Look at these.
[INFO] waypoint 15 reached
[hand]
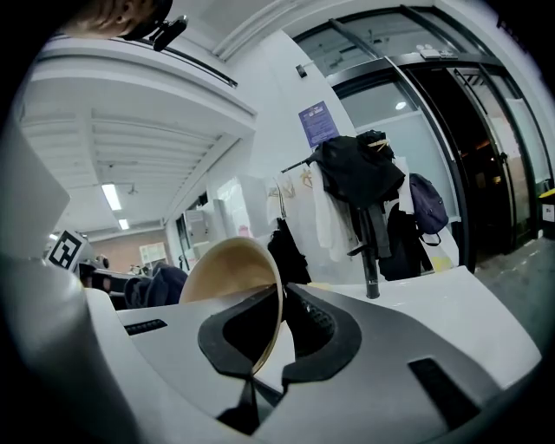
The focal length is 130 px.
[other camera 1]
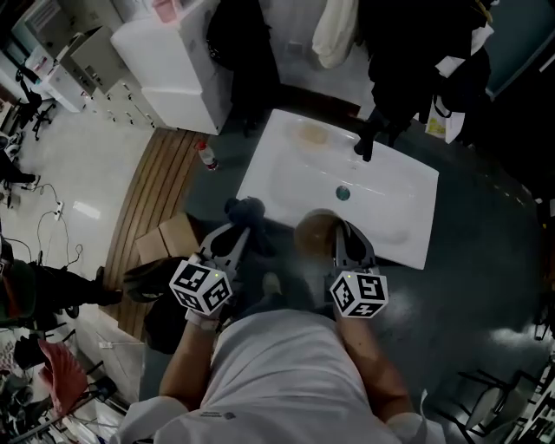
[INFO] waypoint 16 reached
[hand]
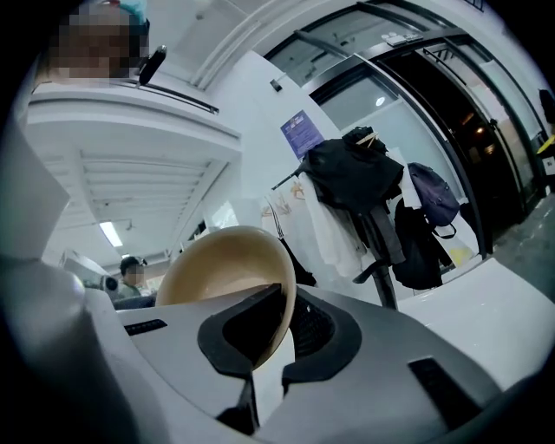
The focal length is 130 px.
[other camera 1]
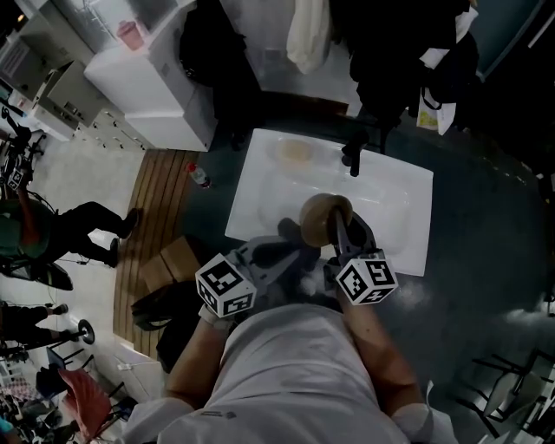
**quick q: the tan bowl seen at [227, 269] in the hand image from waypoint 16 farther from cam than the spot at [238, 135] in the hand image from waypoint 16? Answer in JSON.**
{"estimate": false}

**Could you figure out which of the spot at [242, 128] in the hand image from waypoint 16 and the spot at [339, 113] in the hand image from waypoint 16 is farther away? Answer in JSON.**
{"estimate": "spot at [242, 128] in the hand image from waypoint 16"}

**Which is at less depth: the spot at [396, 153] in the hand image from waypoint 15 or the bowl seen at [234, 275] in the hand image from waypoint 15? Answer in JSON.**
{"estimate": "bowl seen at [234, 275] in the hand image from waypoint 15"}

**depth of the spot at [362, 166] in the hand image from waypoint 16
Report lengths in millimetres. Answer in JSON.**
{"estimate_mm": 555}

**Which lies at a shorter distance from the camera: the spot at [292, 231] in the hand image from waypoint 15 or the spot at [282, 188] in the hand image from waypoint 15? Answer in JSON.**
{"estimate": "spot at [282, 188] in the hand image from waypoint 15"}

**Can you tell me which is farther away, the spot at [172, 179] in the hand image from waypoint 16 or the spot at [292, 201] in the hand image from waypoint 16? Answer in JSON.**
{"estimate": "spot at [172, 179] in the hand image from waypoint 16"}

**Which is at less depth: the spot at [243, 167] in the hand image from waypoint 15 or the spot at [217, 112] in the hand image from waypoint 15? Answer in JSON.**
{"estimate": "spot at [217, 112] in the hand image from waypoint 15"}

